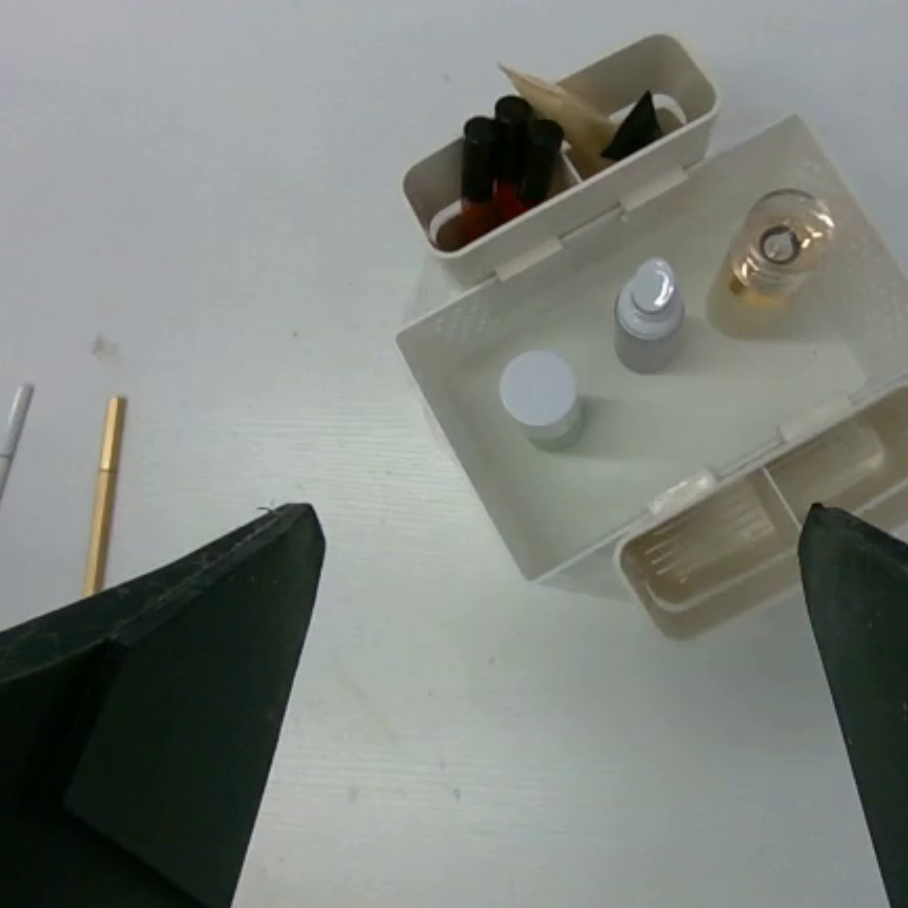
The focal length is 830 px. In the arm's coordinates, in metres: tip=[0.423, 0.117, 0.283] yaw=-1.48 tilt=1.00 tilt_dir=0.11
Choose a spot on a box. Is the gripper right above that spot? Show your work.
Box: pixel (709, 388)
Going straight down, the gripper lands at: (583, 522)
Gap right in the image ≈ 0.066 m
Gap up in the image ≈ 0.068 m
Image right, in the arm's axes = (cos(yaw), sin(yaw)) = (cos(-1.48), sin(-1.48)) = (0.091, -0.996)
Image up, in the arm's axes = (-sin(yaw), cos(yaw)) = (0.996, 0.091)
Move = gap right × image right + gap up × image up = 0.066 × (0.091, -0.996) + 0.068 × (0.996, 0.091) = (0.074, -0.060) m
Goal = tip + move = (0.423, 0.117) + (0.074, -0.060) = (0.497, 0.057) m
Distance to move = √(0.074² + (-0.060)²) = 0.095 m
Lined up (within 0.02 m)? 0.095 ≥ 0.02, so no
